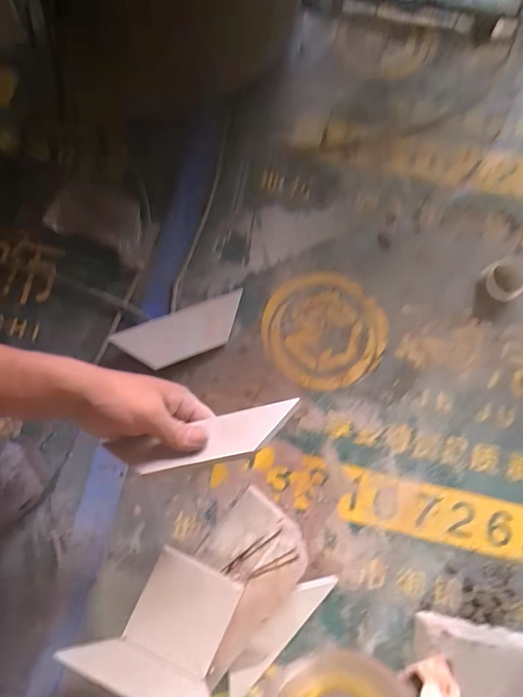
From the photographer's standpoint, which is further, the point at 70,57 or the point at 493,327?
the point at 70,57

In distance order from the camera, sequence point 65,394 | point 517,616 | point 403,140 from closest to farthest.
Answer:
point 65,394 → point 517,616 → point 403,140

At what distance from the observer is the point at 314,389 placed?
1.696 ft

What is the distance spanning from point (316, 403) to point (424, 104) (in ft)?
1.636

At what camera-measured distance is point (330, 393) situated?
516 millimetres

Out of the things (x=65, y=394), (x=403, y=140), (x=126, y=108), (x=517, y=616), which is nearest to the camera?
(x=65, y=394)

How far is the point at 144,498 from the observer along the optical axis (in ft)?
1.626

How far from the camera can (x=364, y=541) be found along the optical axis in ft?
1.595

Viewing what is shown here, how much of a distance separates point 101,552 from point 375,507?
34.7cm

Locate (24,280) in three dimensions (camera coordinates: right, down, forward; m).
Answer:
(-0.328, -0.095, 0.537)

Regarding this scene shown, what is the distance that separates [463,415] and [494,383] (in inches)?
2.45

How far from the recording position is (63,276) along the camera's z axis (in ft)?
1.740

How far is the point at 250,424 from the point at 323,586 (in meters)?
0.266

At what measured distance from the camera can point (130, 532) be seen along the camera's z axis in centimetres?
48.7

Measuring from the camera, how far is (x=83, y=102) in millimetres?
698

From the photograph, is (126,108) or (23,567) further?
(126,108)

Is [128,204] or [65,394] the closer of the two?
[65,394]

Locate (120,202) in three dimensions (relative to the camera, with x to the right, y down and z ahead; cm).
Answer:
(-20.3, -21.0, 55.7)

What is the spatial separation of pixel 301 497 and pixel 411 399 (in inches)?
7.62

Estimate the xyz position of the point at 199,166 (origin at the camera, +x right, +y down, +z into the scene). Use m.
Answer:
(-0.104, -0.307, 0.655)

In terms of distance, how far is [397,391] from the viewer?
0.519 metres

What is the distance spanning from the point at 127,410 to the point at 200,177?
491mm

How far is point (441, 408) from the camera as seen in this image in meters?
0.514
